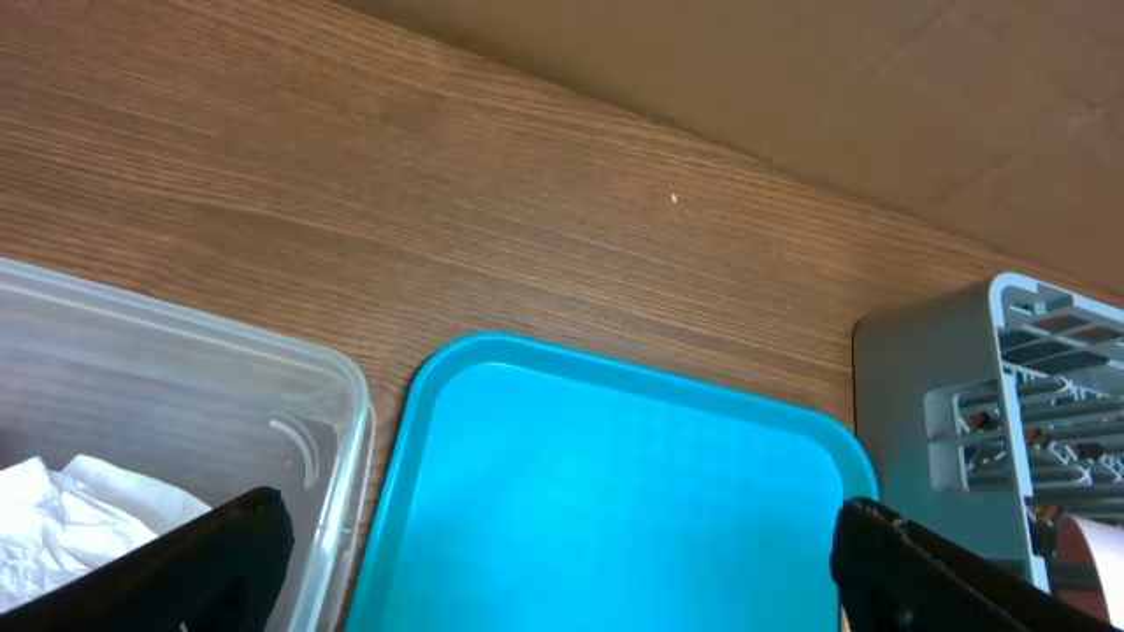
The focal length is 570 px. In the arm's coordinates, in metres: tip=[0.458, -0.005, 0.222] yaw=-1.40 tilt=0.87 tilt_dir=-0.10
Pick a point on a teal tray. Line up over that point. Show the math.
Teal tray: at (615, 494)
Going straight down, the gripper lands at: (426, 530)
Gap right in the image: about 0.105 m
Gap up in the image: about 0.022 m
Image right, in the arm's axes = (cos(yaw), sin(yaw)) = (cos(-1.40), sin(-1.40)) = (0.170, -0.985)
Image up, in the arm's axes = (-sin(yaw), cos(yaw)) = (0.985, 0.170)
Move = gap right * image right + gap up * image up = 0.105 * (0.170, -0.985) + 0.022 * (0.985, 0.170) = (0.040, -0.100) m
Goal = tip + move = (0.458, -0.005) + (0.040, -0.100) = (0.498, -0.105) m
Distance to move = sqrt(0.040^2 + (-0.100)^2) = 0.108 m
Lined up already (within 0.02 m)? 0.108 >= 0.02, so no
